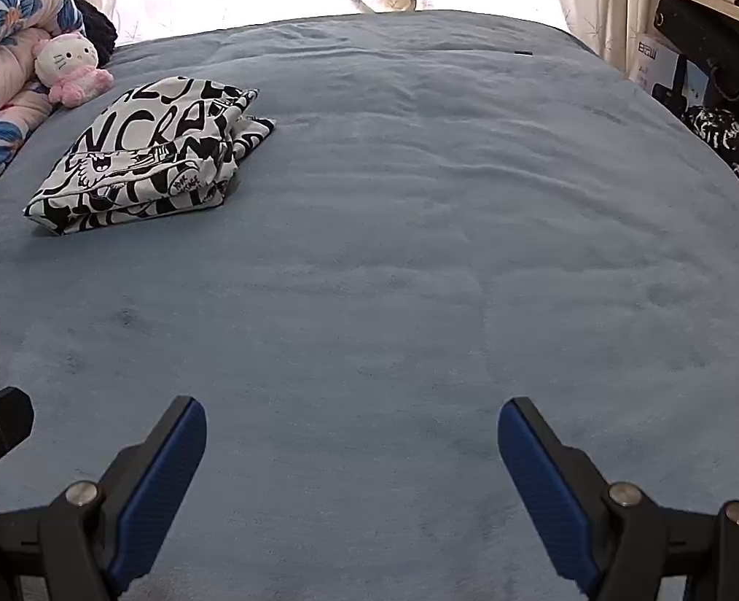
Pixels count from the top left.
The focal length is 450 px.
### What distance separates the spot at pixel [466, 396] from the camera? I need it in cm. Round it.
30

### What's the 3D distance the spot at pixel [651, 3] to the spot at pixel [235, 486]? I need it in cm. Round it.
153

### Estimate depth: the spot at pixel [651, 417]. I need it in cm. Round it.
27

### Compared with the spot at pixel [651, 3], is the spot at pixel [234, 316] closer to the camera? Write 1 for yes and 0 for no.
1

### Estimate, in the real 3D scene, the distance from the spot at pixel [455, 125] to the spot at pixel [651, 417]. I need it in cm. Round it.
47

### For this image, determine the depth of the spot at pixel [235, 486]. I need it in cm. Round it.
26

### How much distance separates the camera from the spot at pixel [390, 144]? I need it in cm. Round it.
56

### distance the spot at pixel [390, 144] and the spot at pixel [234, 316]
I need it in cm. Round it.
32

